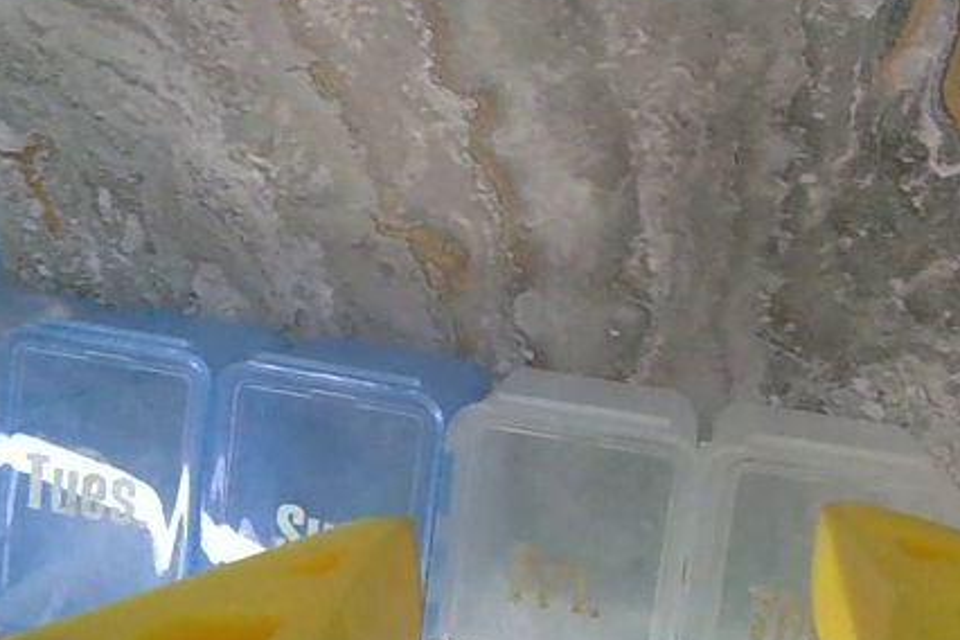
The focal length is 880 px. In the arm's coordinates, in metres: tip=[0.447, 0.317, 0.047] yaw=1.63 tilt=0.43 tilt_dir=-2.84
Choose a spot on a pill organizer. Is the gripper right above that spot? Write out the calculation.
Pill organizer: pixel (555, 596)
Spot straight below the gripper: (619, 545)
Gap right in the picture ~ -0.007 m
Gap up in the picture ~ -0.006 m
Picture right, in the arm's axes = (cos(yaw), sin(yaw)) = (cos(1.63), sin(1.63)) = (-0.059, 0.998)
Picture up, in the arm's axes = (-sin(yaw), cos(yaw)) = (-0.998, -0.059)
Move = gap right * picture right + gap up * picture up = -0.007 * (-0.059, 0.998) + (-0.006) * (-0.998, -0.059) = (0.006, -0.007) m
Target = tip + move = (0.447, 0.317) + (0.006, -0.007) = (0.453, 0.310) m
Distance to move = sqrt(0.006**2 + (-0.007)**2) = 0.009 m
Lined up (within 0.02 m)? 0.009 < 0.02, so yes
